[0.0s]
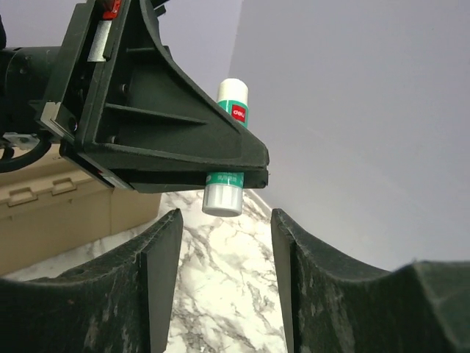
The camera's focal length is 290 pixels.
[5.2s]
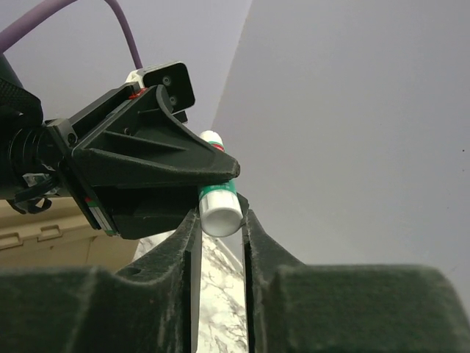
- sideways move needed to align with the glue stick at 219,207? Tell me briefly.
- Best guess: 0.2 cm to the left.
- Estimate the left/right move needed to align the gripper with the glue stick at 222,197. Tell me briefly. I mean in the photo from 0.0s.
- 0.1 cm to the left, more or less.
